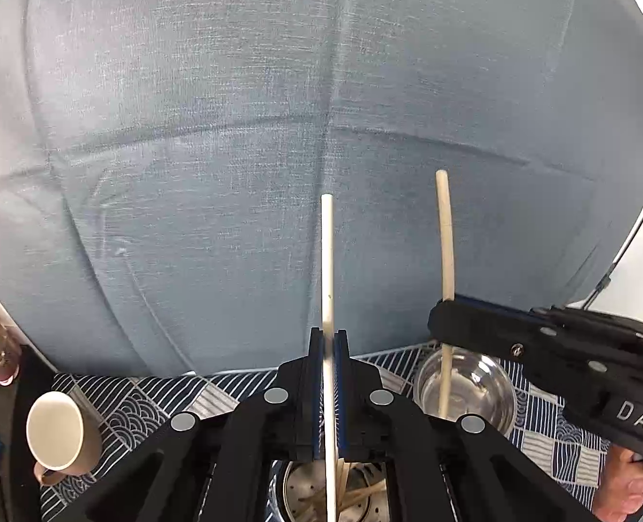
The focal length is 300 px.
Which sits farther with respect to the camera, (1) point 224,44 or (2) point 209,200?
(2) point 209,200

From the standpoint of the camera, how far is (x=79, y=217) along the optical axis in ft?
0.57

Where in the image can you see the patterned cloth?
(143, 409)

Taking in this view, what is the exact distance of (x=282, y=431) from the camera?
0.230ft

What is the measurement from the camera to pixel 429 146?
20.6cm

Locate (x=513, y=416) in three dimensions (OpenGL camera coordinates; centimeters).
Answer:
(26.8, -21.7, -31.1)

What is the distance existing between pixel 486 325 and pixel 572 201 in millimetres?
352

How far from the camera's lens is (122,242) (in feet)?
0.66

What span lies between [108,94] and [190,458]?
0.19m

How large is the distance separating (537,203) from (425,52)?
23.3 cm

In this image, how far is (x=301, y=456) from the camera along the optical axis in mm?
66

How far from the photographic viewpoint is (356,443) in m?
0.06

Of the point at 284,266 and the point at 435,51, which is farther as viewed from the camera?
the point at 284,266

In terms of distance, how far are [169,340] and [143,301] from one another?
6.9 centimetres

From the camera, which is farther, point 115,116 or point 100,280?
point 100,280

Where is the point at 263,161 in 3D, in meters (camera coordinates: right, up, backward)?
(-0.038, 0.066, -0.188)

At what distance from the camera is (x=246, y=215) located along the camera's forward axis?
21.4 centimetres

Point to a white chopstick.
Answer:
[327,264]

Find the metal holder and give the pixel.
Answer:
(365,520)

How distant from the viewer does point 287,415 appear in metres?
0.07
